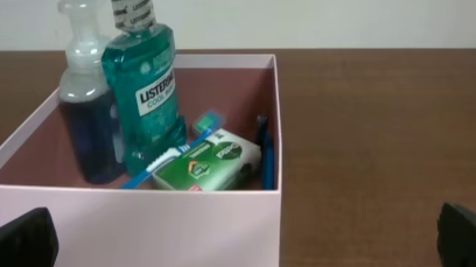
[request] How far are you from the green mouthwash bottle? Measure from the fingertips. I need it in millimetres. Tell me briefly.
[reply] 230 millimeters in a straight line.
